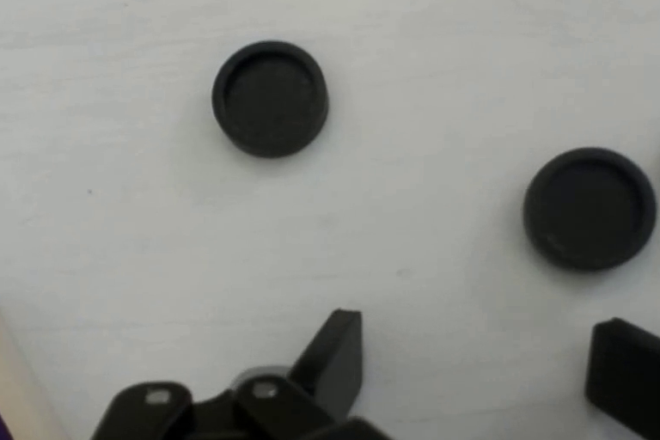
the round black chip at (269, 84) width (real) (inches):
1.2
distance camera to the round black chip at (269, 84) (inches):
6.8
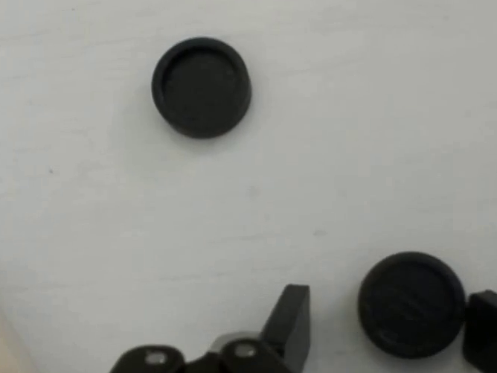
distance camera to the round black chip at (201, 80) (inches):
6.9
